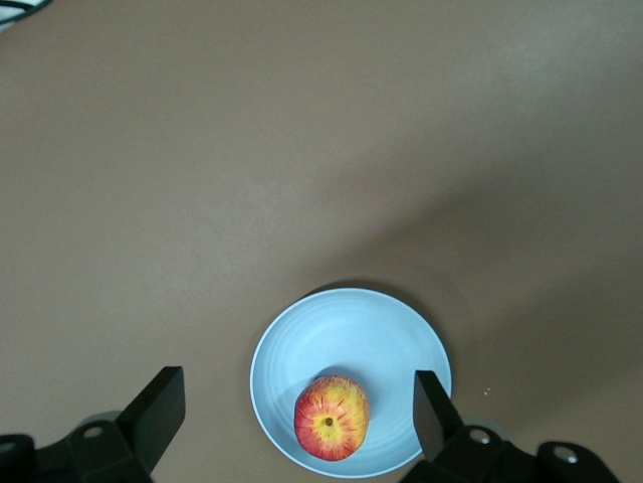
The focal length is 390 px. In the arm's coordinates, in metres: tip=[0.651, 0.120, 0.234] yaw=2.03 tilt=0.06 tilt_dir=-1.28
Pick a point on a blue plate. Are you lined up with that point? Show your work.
Blue plate: at (360, 334)
Where the gripper would land: (327, 293)
Offset right in the image ≈ 0.032 m
Offset up in the image ≈ -0.047 m
Image right, in the arm's axes = (cos(yaw), sin(yaw)) = (cos(2.03), sin(2.03)) = (-0.443, 0.896)
Image up, in the arm's axes = (-sin(yaw), cos(yaw)) = (-0.896, -0.443)
Move = offset right × image right + offset up × image up = 0.032 × (-0.443, 0.896) + (-0.047) × (-0.896, -0.443) = (0.028, 0.049) m
Goal = tip + move = (0.651, 0.120) + (0.028, 0.049) = (0.679, 0.169) m
Length of the move = √(0.028² + 0.049²) = 0.056 m
Lined up (within 0.02 m)? 0.056 ≥ 0.02, so no
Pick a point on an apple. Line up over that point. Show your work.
Apple: at (332, 408)
Where the gripper would land: (327, 293)
Offset right in the image ≈ 0.004 m
Offset up in the image ≈ -0.098 m
Image right, in the arm's axes = (cos(yaw), sin(yaw)) = (cos(2.03), sin(2.03)) = (-0.443, 0.896)
Image up, in the arm's axes = (-sin(yaw), cos(yaw)) = (-0.896, -0.443)
Move = offset right × image right + offset up × image up = 0.004 × (-0.443, 0.896) + (-0.098) × (-0.896, -0.443) = (0.086, 0.047) m
Goal = tip + move = (0.651, 0.120) + (0.086, 0.047) = (0.737, 0.167) m
Length of the move = √(0.086² + 0.047²) = 0.098 m
Lined up already (within 0.02 m)? 0.098 ≥ 0.02, so no
